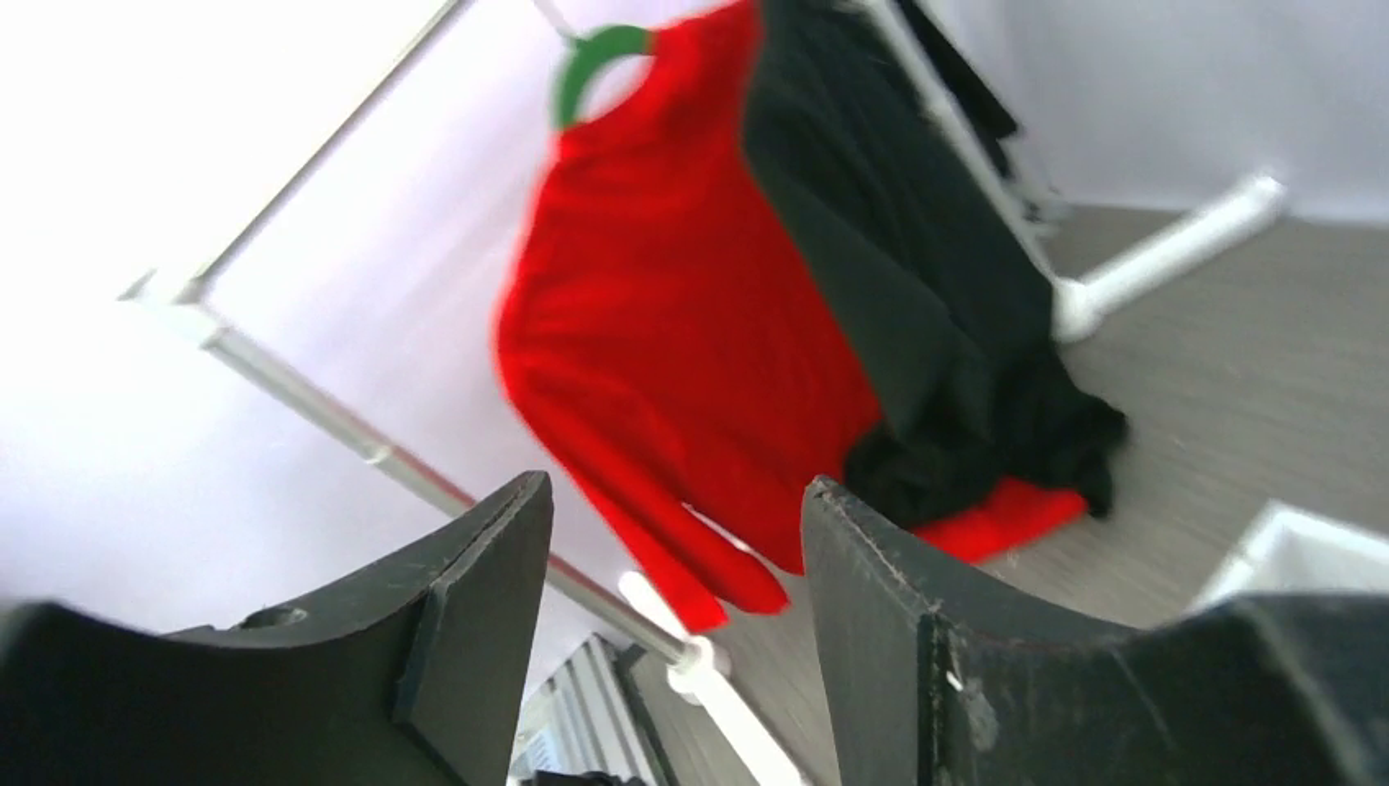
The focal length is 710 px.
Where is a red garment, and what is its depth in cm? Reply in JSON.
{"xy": [682, 375], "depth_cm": 51.1}
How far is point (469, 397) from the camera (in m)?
0.71
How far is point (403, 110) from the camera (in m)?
0.61
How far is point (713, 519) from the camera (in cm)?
53.6
